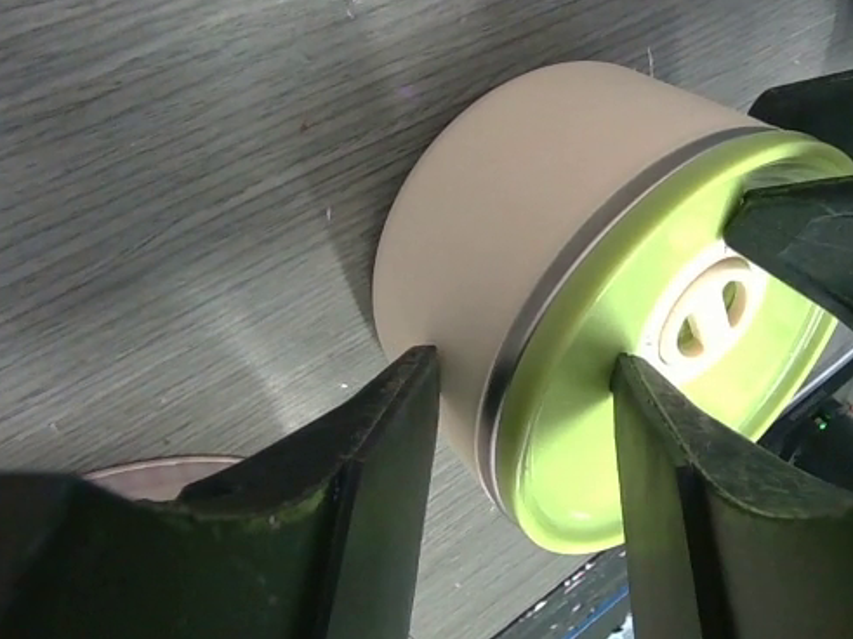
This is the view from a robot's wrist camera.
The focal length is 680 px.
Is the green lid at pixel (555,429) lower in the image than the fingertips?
Yes.
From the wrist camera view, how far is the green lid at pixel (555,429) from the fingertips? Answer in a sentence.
The Euclidean distance from the gripper fingertips to the green lid at pixel (555,429) is 0.7 in.
